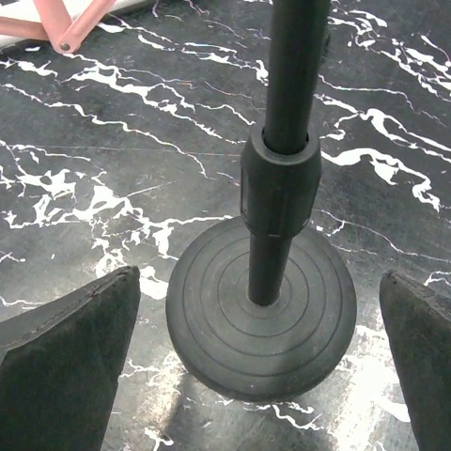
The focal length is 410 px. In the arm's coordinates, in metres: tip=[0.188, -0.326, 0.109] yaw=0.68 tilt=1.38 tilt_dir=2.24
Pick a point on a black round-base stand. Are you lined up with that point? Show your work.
Black round-base stand: at (287, 338)
Spot straight below the gripper: (252, 336)
Gap right in the image ≈ 0.020 m
Gap up in the image ≈ 0.001 m
Image right, in the arm's axes = (cos(yaw), sin(yaw)) = (cos(0.68), sin(0.68)) = (0.778, 0.629)
Image up, in the arm's axes = (-sin(yaw), cos(yaw)) = (-0.629, 0.778)
Move = gap right · image right + gap up · image up = 0.020 · (0.778, 0.629) + 0.001 · (-0.629, 0.778) = (0.015, 0.013) m
New position = tip + move = (0.188, -0.326) + (0.015, 0.013) = (0.203, -0.313) m
Length of the move = √(0.015² + 0.013²) = 0.01985 m
Lined up (within 0.02 m)? 0.01985 < 0.02, so yes
